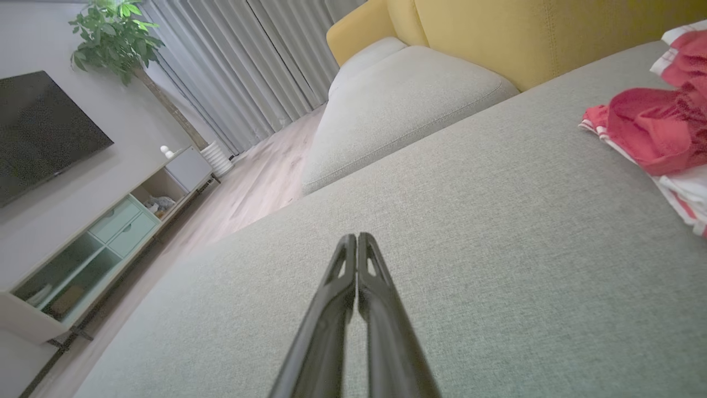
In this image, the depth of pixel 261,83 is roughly 350 cm.
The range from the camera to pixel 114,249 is 184 cm.
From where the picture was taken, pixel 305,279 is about 31 cm away.
